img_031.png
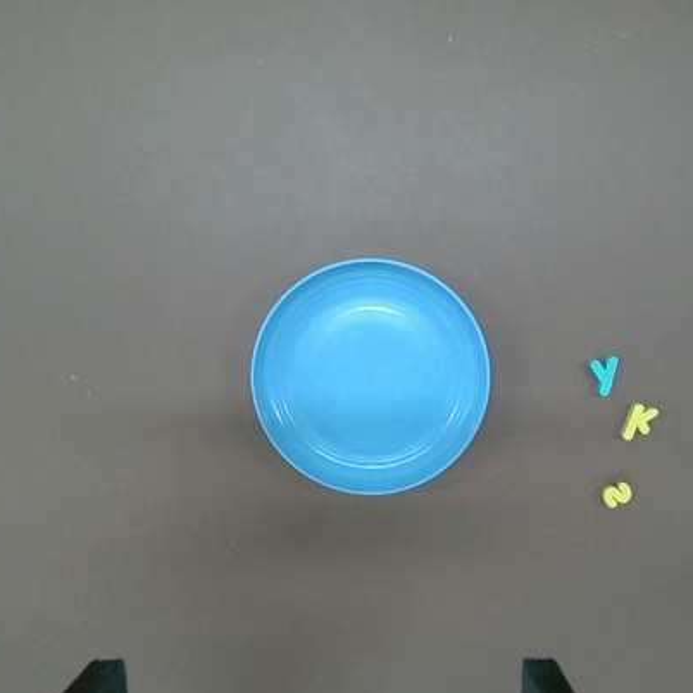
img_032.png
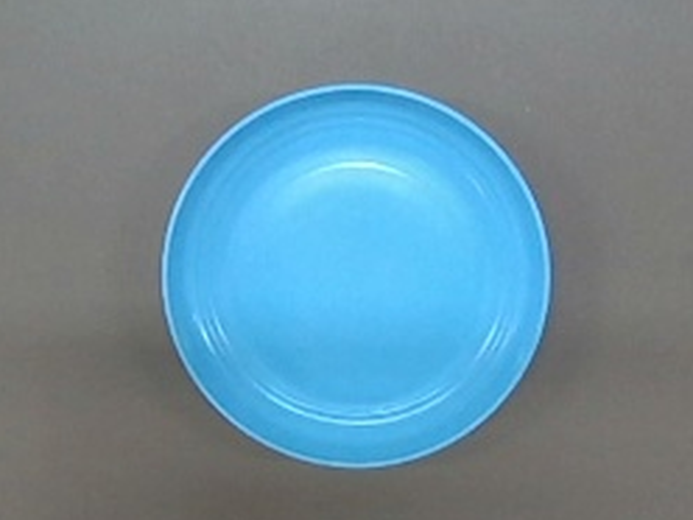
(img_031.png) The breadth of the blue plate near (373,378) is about 19.8 cm.
